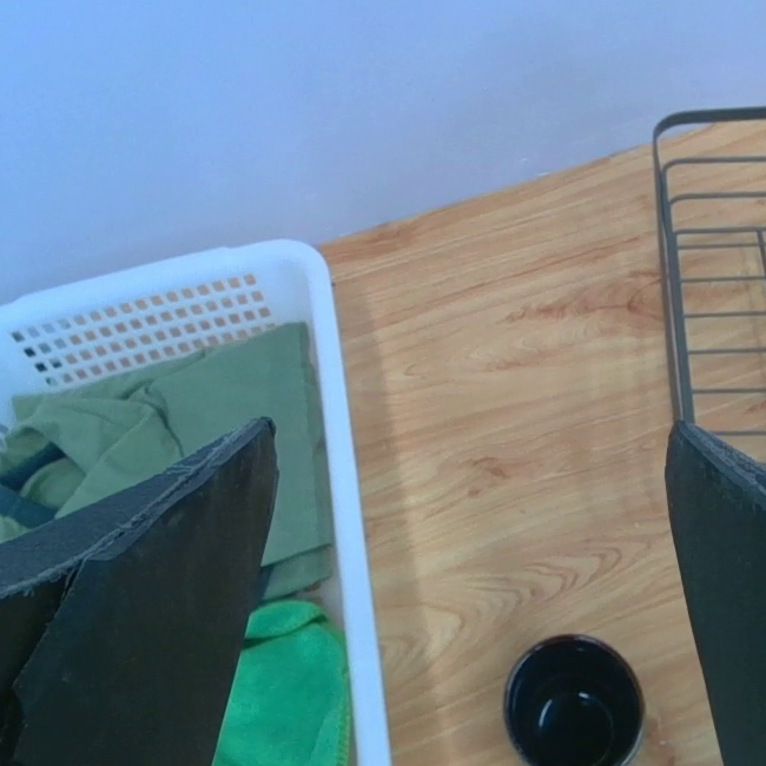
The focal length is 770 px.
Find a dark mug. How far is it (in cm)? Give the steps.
Pixel: (573, 704)
Edge pixels: (503, 700), (642, 700)
Size in the image = 642 - 503 = 139 px
Physical size ≈ 6.3 cm
Distance = focal length * physical size / size in the image = 770 * 6.3 / 139 = 34.9 cm
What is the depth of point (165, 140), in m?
0.521
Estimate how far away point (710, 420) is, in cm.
49.7
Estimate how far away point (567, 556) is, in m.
0.460
